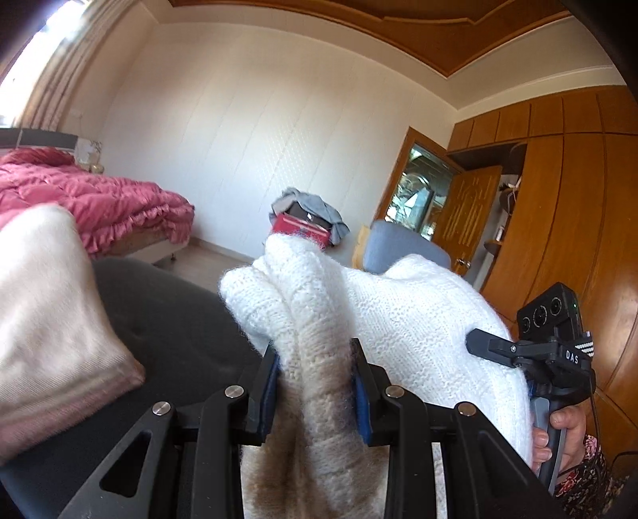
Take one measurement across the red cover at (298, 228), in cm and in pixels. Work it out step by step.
Physical size ≈ 50.2 cm
Edges: (275, 221), (329, 239)
Size in pixels = √((329 - 275)² + (239 - 221)²) = 57 px
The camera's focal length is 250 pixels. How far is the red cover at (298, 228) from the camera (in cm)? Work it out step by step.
Depth = focal length · physical size / size in pixels = 250 · 50.2 / 57 = 220.2 cm
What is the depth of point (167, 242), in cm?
145.4
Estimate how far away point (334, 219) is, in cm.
209.7
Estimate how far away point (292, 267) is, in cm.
12.4
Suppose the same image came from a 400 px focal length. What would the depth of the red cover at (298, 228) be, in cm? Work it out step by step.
Depth = focal length · physical size / size in pixels = 400 · 50.2 / 57 = 352.3 cm
